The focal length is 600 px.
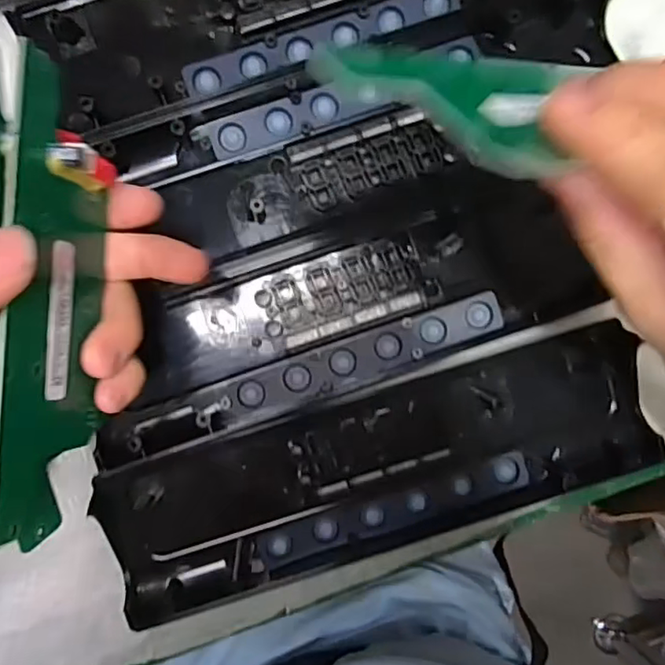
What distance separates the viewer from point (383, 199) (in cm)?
27.8

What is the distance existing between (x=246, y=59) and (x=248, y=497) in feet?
0.65

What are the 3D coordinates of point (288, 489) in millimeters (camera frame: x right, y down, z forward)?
(-20, 72, 272)

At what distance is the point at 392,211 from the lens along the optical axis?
0.914 ft

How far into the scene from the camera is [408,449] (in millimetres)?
278

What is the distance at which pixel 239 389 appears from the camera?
270 millimetres

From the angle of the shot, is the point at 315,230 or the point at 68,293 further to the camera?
the point at 315,230

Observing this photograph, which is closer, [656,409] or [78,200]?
[78,200]

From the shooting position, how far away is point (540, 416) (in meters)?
0.28

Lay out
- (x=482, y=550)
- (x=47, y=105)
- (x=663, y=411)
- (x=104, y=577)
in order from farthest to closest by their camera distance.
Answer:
(x=482, y=550) > (x=663, y=411) > (x=104, y=577) > (x=47, y=105)

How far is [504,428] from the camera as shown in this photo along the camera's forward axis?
28.0cm

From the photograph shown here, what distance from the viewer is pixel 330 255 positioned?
0.905 ft

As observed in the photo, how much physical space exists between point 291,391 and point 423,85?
0.15 m

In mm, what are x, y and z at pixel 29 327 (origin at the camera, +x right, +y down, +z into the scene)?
(-87, -1, 172)

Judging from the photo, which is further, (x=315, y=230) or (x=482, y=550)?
(x=482, y=550)

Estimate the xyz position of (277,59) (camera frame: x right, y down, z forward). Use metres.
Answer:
(-0.025, -0.123, 0.275)

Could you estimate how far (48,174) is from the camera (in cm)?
18.0

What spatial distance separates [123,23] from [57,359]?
0.17 metres

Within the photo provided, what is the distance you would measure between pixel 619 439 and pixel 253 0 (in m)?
0.26

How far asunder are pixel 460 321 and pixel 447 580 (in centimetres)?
26.0

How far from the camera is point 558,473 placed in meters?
0.28

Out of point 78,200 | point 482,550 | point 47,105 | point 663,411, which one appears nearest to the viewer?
point 47,105

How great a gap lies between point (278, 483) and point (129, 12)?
0.22 m
